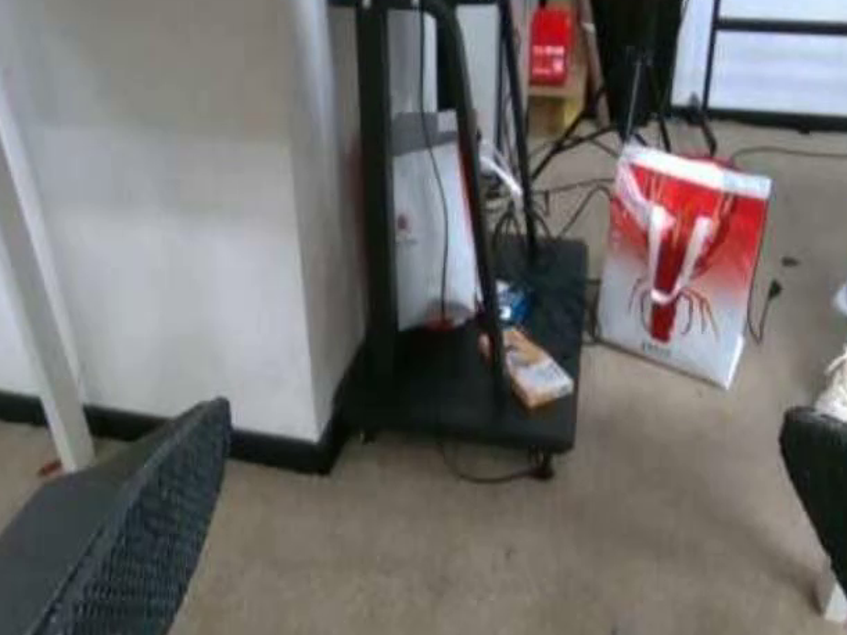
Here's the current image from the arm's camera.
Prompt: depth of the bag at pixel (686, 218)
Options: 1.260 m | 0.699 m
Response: 1.260 m

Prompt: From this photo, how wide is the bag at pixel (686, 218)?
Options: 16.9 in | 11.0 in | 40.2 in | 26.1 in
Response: 11.0 in

